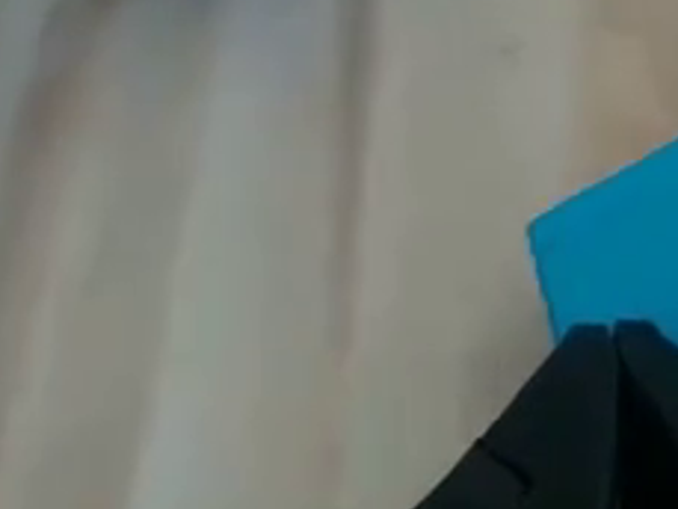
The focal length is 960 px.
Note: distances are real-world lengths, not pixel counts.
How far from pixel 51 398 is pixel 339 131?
80 mm

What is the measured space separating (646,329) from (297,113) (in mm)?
115

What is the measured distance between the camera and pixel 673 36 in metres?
0.14

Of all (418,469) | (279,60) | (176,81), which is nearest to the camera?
(418,469)

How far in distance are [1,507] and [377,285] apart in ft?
0.30

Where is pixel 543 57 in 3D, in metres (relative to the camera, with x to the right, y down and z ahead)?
(0.035, -0.034, 0.160)

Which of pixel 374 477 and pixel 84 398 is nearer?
pixel 374 477

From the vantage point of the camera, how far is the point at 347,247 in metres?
0.17

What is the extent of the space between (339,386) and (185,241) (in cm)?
6.1

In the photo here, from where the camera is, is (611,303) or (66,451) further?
(66,451)

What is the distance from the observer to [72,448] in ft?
0.65

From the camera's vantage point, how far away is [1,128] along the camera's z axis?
28.8 centimetres

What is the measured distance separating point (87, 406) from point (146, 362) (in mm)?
16

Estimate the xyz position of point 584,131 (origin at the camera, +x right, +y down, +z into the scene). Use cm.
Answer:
(3.8, -1.9, 14.7)

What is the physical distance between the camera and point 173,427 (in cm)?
18.1

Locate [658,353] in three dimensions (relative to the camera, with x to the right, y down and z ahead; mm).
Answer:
(31, 10, 91)

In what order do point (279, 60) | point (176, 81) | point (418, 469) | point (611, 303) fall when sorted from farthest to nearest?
point (176, 81)
point (279, 60)
point (418, 469)
point (611, 303)

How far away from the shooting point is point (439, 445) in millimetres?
140

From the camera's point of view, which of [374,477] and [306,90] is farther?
[306,90]

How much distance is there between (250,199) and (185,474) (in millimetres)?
54

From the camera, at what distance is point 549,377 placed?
87 mm

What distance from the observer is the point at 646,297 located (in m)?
0.11

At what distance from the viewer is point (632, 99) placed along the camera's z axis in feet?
0.47
